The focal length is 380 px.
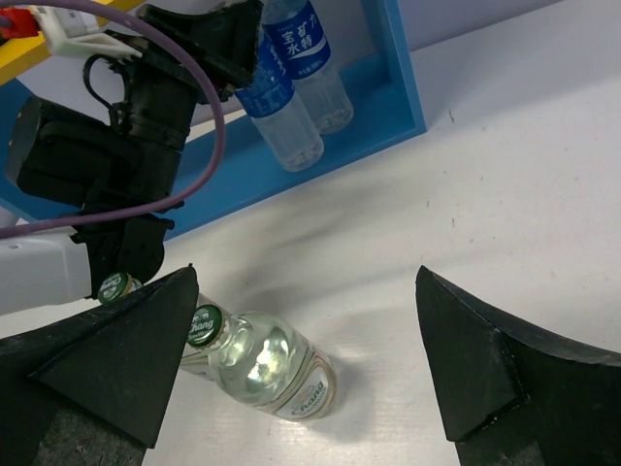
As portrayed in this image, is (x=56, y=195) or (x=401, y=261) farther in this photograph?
(x=401, y=261)

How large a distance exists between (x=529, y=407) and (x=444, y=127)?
0.449 metres

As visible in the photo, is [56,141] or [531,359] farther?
[56,141]

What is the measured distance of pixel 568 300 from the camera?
31.4 centimetres

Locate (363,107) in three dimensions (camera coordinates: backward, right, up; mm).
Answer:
(-534, 63, 173)

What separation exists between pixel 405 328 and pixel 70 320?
30.5 cm

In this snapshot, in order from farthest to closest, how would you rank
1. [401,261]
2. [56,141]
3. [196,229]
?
[196,229]
[401,261]
[56,141]

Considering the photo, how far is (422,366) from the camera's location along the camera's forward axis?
1.084 ft

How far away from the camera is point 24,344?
0.074 metres

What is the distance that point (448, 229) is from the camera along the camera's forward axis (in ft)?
1.286

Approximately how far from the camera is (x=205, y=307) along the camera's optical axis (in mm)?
233

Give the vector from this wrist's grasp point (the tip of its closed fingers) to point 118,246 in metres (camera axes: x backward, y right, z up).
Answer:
(-0.148, -0.151, 0.007)

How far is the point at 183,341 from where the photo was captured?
136 mm

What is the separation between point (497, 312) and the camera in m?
0.099

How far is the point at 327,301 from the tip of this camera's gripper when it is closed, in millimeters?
258

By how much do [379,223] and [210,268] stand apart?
0.225 metres

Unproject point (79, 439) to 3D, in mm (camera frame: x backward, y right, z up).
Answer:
(-79, -50, -44)

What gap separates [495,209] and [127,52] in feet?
1.159

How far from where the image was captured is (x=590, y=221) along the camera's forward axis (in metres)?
0.342

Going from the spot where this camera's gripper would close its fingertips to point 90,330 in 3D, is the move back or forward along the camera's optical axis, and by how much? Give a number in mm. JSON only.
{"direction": "back", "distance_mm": 64}

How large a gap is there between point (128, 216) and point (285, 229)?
212 mm

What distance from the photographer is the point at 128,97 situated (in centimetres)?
29.4

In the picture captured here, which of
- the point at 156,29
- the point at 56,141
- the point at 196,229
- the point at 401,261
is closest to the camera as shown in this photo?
the point at 56,141

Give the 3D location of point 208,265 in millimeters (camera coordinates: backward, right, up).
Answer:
(-496, -143, -44)

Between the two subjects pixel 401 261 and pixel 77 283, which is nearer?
pixel 77 283

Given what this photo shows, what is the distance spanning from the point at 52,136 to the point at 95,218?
2.46 inches

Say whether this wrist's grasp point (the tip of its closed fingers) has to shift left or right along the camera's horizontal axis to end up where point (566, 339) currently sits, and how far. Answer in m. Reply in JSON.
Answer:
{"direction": "right", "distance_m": 0.060}
